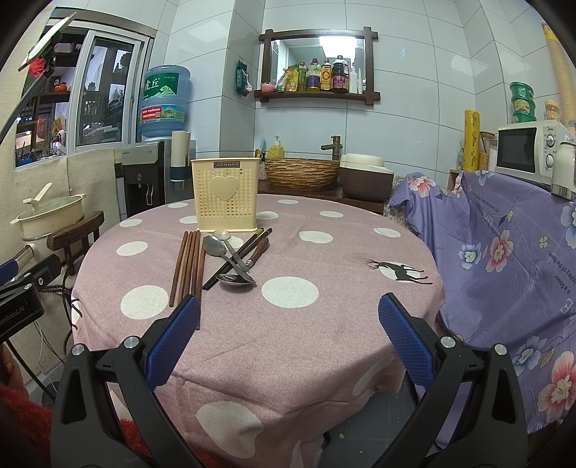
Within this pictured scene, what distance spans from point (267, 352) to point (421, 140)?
1394 mm

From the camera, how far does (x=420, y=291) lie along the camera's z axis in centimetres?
26.9

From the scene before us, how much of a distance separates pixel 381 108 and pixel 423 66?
461mm

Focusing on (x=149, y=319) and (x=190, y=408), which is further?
(x=149, y=319)

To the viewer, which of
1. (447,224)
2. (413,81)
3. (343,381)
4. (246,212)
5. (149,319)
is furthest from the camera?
(413,81)

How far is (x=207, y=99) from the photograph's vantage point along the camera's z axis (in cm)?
95.9

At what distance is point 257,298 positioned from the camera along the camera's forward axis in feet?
0.84

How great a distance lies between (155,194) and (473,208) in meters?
1.49

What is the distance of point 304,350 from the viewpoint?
0.598 ft

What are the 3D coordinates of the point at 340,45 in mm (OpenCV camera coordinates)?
(328, -1189, 1005)

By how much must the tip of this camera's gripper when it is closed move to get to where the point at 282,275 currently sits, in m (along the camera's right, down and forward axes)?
(-0.009, 0.024, 0.183)

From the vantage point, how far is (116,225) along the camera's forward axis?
0.46 m

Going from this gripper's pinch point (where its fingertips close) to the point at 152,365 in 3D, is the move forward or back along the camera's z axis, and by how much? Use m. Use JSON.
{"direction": "back", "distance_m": 0.074}

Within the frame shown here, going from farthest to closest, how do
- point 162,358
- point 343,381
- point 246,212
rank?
point 246,212 > point 343,381 > point 162,358

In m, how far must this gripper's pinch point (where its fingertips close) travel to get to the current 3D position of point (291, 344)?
0.09

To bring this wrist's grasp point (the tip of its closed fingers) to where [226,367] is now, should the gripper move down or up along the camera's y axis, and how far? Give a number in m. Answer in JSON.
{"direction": "down", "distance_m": 0.078}

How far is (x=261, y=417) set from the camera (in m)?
0.14

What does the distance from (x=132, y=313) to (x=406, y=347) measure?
265mm

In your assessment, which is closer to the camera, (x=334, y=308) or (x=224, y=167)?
(x=334, y=308)

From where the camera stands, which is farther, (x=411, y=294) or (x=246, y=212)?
(x=246, y=212)

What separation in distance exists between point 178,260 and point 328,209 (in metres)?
0.49

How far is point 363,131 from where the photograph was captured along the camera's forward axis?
1.18 m

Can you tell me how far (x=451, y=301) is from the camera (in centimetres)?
64.0

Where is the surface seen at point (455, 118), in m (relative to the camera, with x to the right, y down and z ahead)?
(1.042, -0.711, 0.950)

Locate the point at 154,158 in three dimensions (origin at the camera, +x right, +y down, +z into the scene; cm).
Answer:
(-59.9, -33.0, 81.9)

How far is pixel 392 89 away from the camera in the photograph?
1.02 metres

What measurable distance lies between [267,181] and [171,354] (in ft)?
4.08
